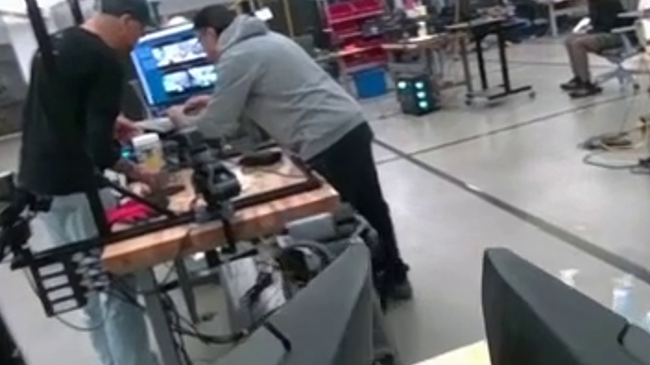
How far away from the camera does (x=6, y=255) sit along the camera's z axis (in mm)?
1888

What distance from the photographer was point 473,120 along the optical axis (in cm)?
600.2

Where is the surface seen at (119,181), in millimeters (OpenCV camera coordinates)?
(-762, -5, 2314)

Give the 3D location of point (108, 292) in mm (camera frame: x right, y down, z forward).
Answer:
(-702, 357, 2028)

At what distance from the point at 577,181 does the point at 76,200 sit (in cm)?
310.0

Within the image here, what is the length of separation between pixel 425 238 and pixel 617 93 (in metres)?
3.289

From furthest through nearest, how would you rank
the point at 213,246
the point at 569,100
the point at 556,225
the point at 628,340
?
the point at 569,100, the point at 556,225, the point at 213,246, the point at 628,340

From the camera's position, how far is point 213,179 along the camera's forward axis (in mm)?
2083

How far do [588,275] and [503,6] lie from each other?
3.716m

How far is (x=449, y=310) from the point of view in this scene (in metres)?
2.735

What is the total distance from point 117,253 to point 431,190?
287.1 centimetres

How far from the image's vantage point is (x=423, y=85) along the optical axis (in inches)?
253.37

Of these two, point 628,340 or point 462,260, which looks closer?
point 628,340

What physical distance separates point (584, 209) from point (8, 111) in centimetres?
470.5

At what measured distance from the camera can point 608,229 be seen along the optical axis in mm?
3132

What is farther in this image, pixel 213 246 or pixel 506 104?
pixel 506 104

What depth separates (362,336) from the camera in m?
0.087

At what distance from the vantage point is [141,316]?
218.8cm

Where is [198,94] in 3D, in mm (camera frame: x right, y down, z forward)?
(-707, -498, 3461)

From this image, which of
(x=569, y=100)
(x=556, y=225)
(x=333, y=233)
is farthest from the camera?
(x=569, y=100)

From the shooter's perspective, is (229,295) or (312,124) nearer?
(312,124)

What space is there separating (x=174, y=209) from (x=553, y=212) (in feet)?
7.608

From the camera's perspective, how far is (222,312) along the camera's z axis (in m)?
2.987
